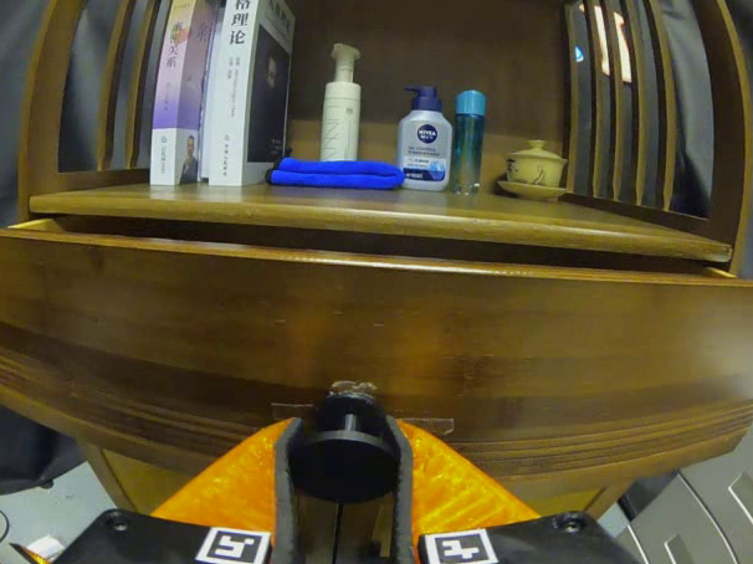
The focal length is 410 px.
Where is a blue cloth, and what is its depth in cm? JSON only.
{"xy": [347, 175], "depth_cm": 39.9}
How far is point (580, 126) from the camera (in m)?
0.47
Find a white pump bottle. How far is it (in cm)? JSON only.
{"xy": [341, 95], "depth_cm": 43.1}
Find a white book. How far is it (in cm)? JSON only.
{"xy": [247, 91], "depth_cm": 34.4}
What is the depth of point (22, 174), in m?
0.23
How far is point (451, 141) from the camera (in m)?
0.45
